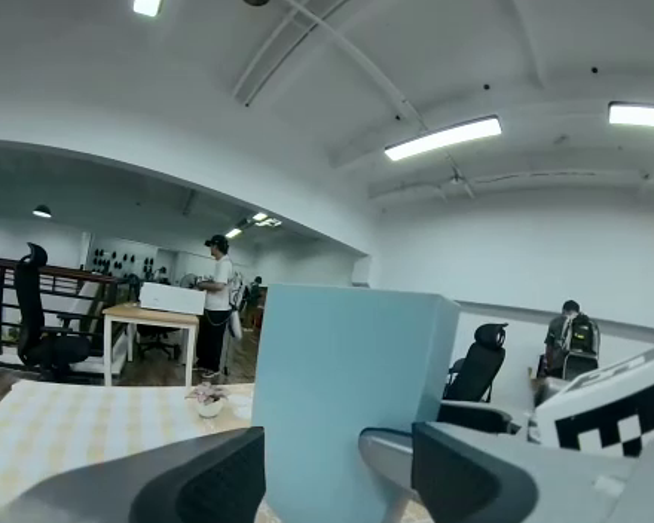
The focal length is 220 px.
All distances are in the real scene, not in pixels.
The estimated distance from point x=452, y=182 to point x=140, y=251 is 738 cm.
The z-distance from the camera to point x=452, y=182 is 252 cm.
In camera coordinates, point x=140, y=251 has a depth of 549 cm.
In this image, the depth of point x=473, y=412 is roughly 14 cm.
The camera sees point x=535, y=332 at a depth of 188 cm.
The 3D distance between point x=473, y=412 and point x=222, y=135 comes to 313 cm.
